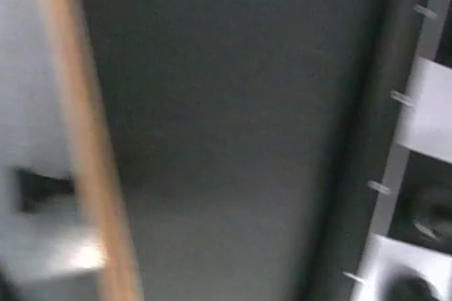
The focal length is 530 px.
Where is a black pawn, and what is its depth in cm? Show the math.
Location: (35, 187)
Endpoints: (16, 189), (73, 189)
Apparent span = 73 - 16 = 57 px
True span ~ 1.7 cm
Depth = focal length * true span / apparent span = 530 * 1.7 / 57 = 15.8 cm
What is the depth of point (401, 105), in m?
0.18
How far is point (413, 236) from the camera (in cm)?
18.1
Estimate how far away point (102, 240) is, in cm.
12.4
